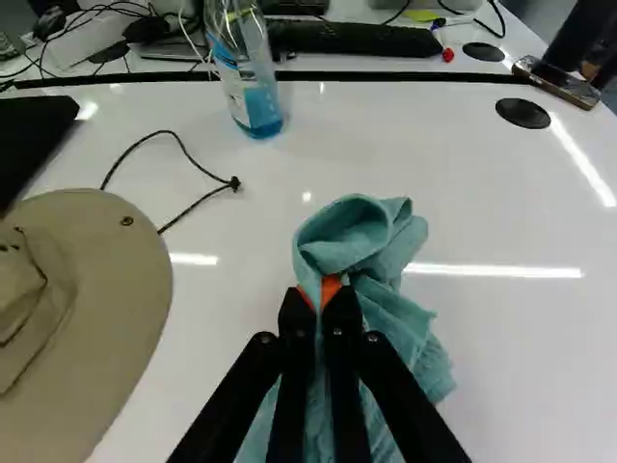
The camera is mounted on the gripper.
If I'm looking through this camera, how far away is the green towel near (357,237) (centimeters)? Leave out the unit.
16.2
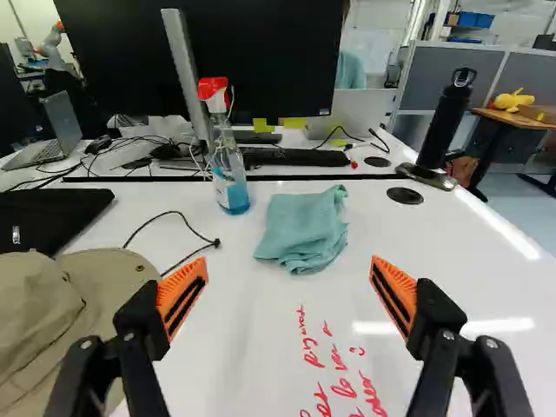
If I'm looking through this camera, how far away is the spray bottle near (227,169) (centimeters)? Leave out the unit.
42.5
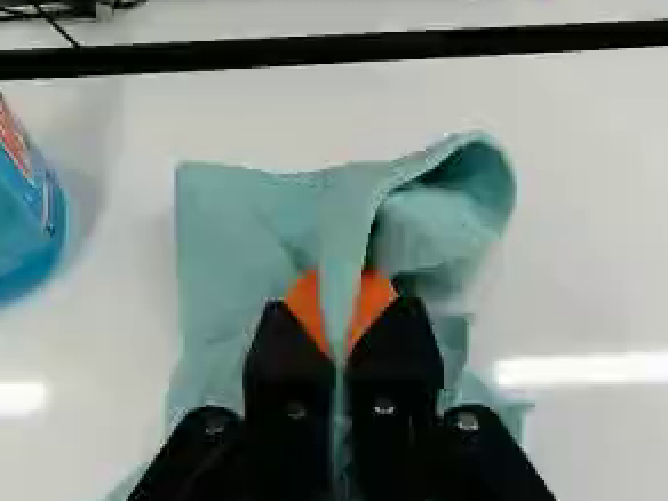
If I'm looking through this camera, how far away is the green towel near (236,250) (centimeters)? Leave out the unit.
23.3
